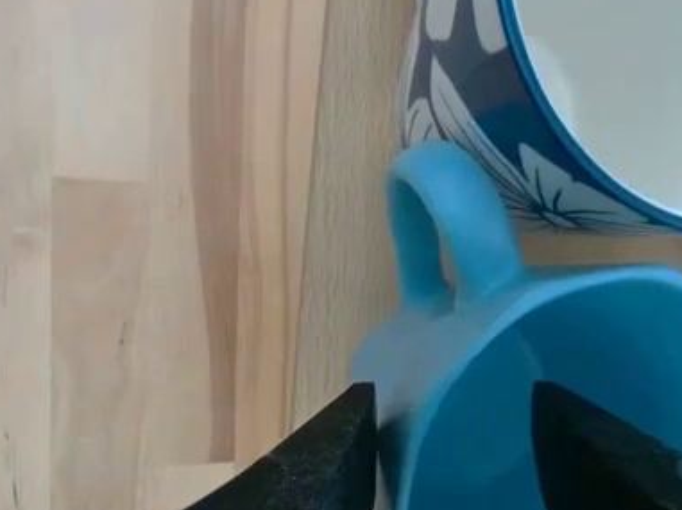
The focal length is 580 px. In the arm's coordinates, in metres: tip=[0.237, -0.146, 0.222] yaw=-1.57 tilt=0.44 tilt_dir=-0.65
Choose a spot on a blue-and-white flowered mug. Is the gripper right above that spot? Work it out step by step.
Blue-and-white flowered mug: pixel (670, 104)
Going straight down, the gripper lands at: (310, 329)
Gap right in the picture ~ 0.029 m
Gap up in the picture ~ 0.052 m
Picture right, in the arm's axes = (cos(yaw), sin(yaw)) = (cos(-1.57), sin(-1.57)) = (0.001, -1.000)
Picture up, in the arm's axes = (-sin(yaw), cos(yaw)) = (1.000, 0.001)
Move = gap right * picture right + gap up * picture up = 0.029 * (0.001, -1.000) + 0.052 * (1.000, 0.001) = (0.052, -0.029) m
New position = tip + move = (0.237, -0.146) + (0.052, -0.029) = (0.289, -0.175) m
Length of the move = sqrt(0.052**2 + (-0.029)**2) = 0.060 m
Lined up (within 0.02 m)? 0.060 >= 0.02, so no
